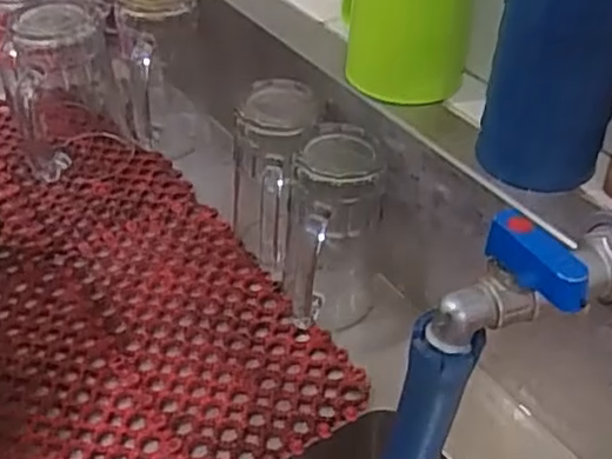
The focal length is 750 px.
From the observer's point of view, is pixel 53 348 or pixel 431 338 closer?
pixel 431 338

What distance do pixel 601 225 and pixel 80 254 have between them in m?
0.524

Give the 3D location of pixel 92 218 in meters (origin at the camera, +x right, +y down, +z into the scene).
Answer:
(-0.200, -0.010, 0.709)

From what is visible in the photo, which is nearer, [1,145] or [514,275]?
[514,275]

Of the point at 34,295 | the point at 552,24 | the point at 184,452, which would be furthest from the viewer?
the point at 34,295

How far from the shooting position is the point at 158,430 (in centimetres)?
53.2

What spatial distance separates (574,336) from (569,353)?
0.69 inches

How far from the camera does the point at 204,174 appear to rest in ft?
2.489

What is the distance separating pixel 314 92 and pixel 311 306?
17.2 centimetres

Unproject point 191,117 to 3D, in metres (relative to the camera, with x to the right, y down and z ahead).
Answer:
(-0.127, -0.125, 0.837)

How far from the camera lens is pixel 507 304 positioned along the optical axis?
8.84 inches

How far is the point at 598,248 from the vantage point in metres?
0.236

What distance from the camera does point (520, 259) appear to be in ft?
0.696

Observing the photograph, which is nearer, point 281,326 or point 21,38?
point 281,326

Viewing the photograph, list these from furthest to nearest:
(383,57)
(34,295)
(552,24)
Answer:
(34,295) > (383,57) > (552,24)

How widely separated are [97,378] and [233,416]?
0.368 ft

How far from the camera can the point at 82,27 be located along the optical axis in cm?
68.1

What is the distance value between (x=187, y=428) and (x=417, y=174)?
0.243m

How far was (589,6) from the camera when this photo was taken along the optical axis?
40.9 cm

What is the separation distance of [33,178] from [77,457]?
32.8 centimetres

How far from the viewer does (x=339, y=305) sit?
61.1cm

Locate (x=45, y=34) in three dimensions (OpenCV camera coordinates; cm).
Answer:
(-23.1, -17.3, 67.3)

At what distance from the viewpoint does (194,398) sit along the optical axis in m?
0.550
